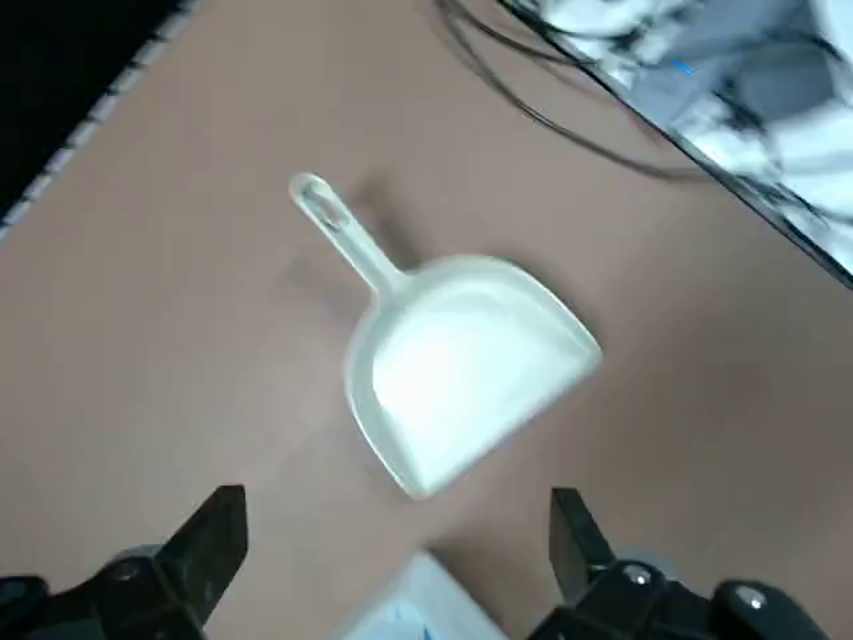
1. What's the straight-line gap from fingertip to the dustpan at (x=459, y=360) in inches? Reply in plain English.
roughly 14.4 inches
